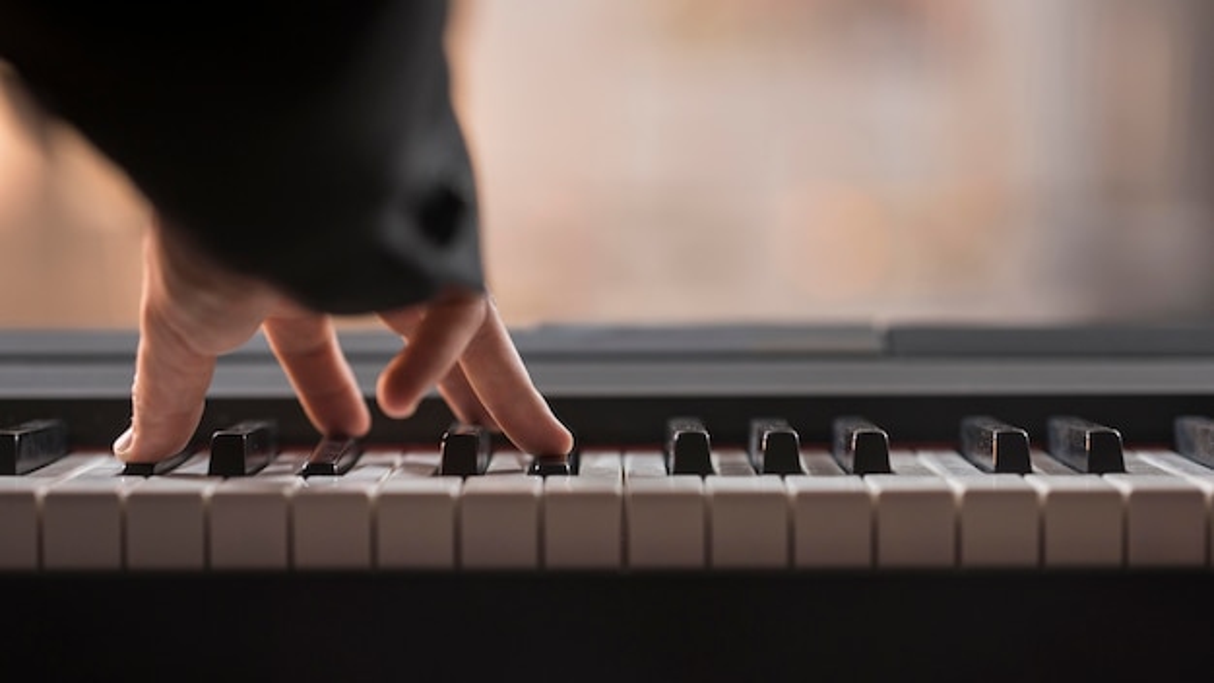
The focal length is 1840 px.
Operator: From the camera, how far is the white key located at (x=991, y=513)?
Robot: About 507 millimeters.
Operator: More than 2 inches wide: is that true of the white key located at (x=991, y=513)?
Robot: Nope.
